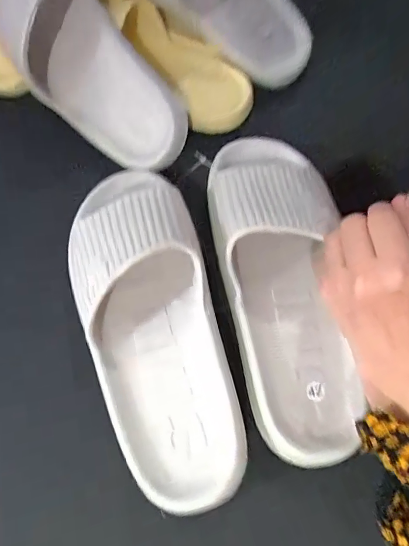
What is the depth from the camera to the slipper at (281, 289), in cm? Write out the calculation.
Opposite edges: (260, 136), (317, 467)
Real size parallel to the image plane ≈ 26.4 cm
Size in the image = √((317 − 260)² + (467 − 136)²) = 336 px
Focal length ≈ 400 px
Depth = focal length × real size ÷ size in the image = 400 × 26.4 ÷ 336 = 31.4 cm
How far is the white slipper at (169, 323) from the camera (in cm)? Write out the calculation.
Opposite edges: (112, 174), (197, 514)
Real size parallel to the image plane ≈ 25.8 cm
Size in the image = √((197 − 112)² + (514 − 174)²) = 350 px
Depth = focal length × real size ÷ size in the image = 400 × 25.8 ÷ 350 = 29.5 cm
